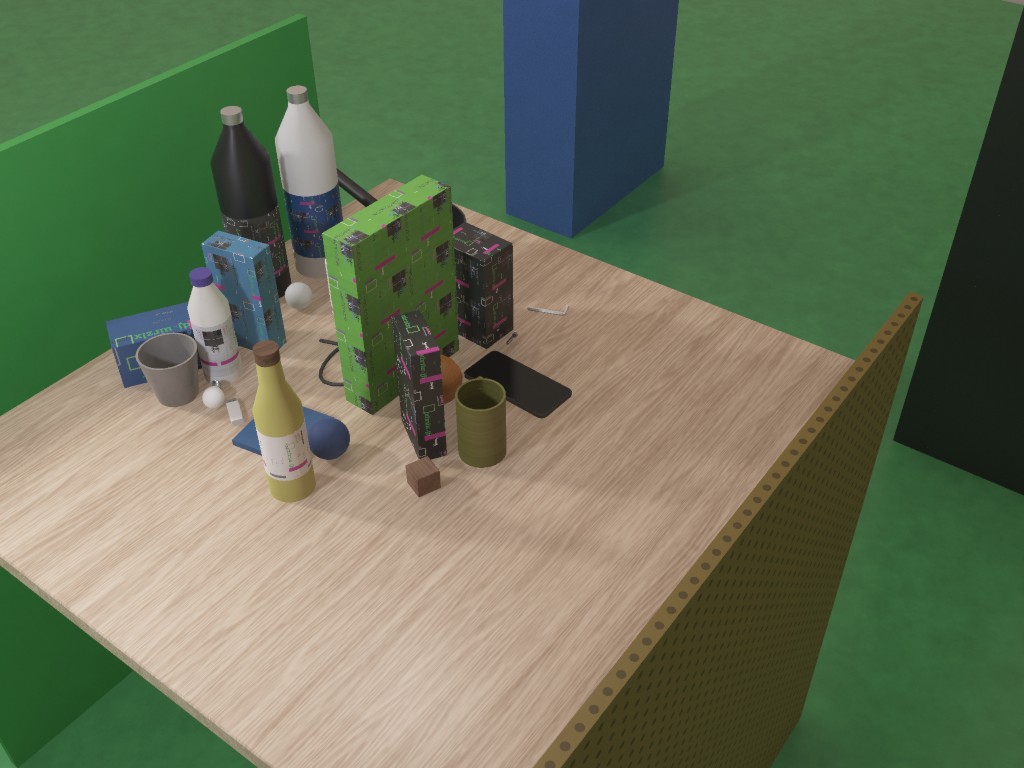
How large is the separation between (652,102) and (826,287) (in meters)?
0.867

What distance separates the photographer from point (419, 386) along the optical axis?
136.5 cm

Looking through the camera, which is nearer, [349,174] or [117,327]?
[117,327]

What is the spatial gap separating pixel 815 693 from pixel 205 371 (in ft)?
4.606

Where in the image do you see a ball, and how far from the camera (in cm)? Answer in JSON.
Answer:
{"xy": [298, 295], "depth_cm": 168.7}

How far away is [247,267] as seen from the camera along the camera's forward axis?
1.526 meters

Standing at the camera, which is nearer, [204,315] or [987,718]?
[204,315]

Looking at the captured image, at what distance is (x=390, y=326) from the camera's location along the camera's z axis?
147.0 cm

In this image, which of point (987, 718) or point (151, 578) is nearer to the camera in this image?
point (151, 578)

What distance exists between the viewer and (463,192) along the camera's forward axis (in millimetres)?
3748

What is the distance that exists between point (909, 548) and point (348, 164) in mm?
2375

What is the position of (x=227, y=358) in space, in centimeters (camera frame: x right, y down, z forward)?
(-40.9, -3.7, 155.1)

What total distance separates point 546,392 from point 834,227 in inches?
91.08

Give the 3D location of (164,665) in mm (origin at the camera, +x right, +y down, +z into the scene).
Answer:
(-388, 315, 1207)

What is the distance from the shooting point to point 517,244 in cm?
185.5

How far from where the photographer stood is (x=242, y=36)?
4798mm

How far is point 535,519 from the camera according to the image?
1369mm

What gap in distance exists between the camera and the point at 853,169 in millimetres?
3848
